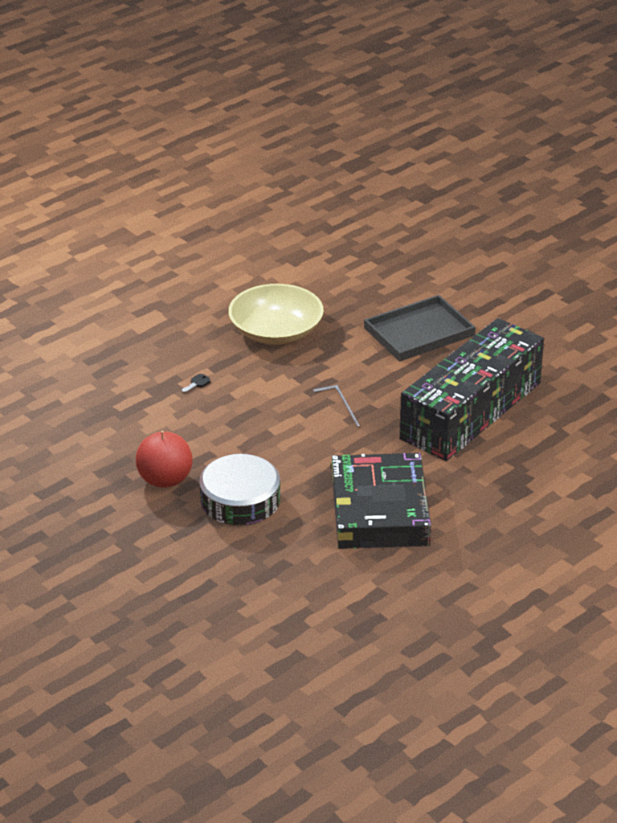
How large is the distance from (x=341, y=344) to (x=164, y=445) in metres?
0.330

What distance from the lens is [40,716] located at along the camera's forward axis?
181.4cm

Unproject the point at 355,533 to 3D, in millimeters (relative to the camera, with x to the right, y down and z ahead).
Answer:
(48, 125, 1988)

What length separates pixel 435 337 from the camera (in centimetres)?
229.8

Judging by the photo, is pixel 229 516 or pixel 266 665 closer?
pixel 266 665

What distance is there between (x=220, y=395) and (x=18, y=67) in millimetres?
877

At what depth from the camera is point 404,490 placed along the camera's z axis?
2031 mm

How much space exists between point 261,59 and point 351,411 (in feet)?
2.881

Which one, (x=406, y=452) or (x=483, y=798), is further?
(x=406, y=452)

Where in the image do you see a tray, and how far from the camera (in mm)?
(419, 328), 2314 mm

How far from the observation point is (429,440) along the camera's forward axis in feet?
6.941

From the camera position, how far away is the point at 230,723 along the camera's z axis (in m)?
1.806

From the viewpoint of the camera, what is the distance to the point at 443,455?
6.928 ft

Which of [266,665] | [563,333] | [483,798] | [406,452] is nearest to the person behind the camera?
[483,798]

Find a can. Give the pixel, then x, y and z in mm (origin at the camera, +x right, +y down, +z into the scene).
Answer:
[239, 489], at (-72, 82, 2024)

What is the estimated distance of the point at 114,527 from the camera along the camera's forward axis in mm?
2030

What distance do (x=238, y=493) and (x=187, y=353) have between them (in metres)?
0.312

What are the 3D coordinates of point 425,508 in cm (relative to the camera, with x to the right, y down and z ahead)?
(12.1, 10.0, 200.8)

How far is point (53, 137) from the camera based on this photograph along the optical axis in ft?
8.839
